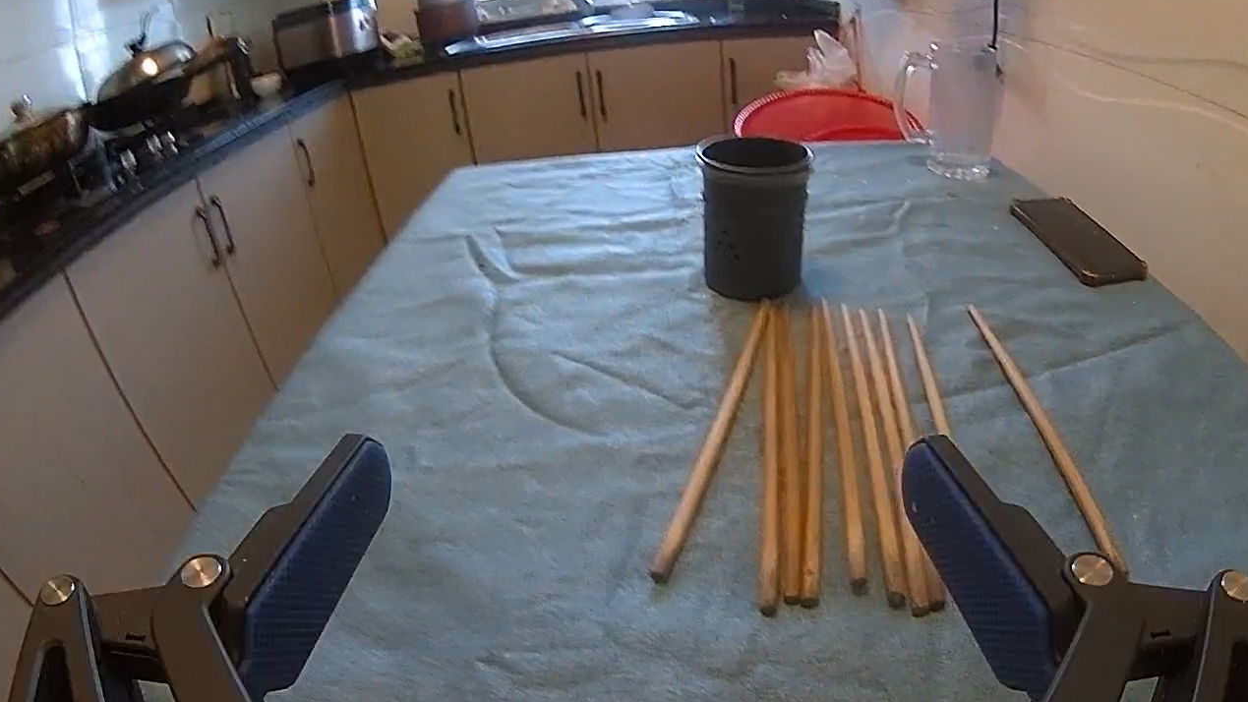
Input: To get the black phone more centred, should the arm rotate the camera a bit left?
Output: No
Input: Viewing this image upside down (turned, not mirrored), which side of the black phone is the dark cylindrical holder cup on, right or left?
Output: Right
